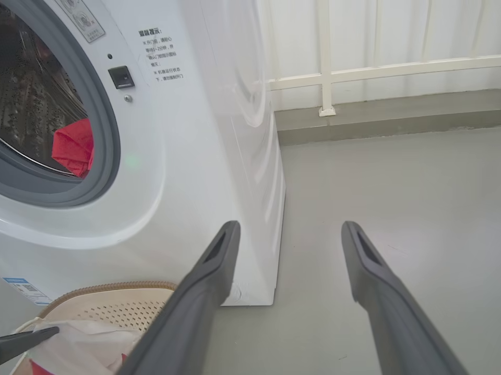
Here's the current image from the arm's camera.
The machine near [199, 130] sits 310 mm from the camera.
From the viewpoint of this photo, the spot at [112, 39] is 290 mm away.
From the viewpoint of this photo, the spot at [235, 302] is 522 mm away.
